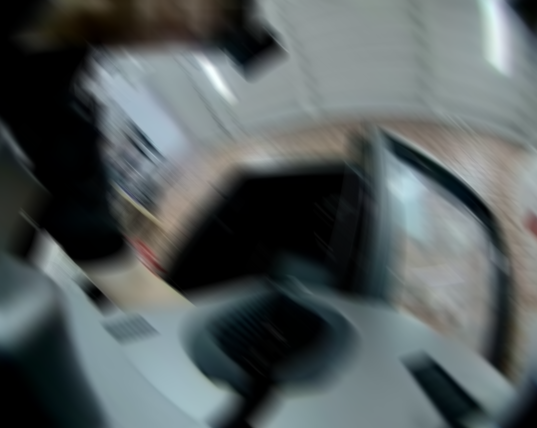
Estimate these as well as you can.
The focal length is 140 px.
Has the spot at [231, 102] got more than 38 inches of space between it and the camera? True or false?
True
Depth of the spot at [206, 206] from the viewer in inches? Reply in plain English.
Relative to the camera, the spot at [206, 206] sits at a depth of 13.9 inches.
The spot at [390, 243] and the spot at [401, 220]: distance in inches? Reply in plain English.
The distance of the spot at [390, 243] from the spot at [401, 220] is about 2.7 inches.
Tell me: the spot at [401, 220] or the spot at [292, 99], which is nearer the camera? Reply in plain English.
From the camera's viewpoint, the closer of the spot at [401, 220] and the spot at [292, 99] is the spot at [401, 220].
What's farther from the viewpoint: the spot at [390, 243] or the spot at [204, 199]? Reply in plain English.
Of the spot at [390, 243] and the spot at [204, 199], the camera is farther from the spot at [204, 199].
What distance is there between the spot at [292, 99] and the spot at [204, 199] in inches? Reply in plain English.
The straight-line distance between the spot at [292, 99] and the spot at [204, 199] is 65.8 inches.
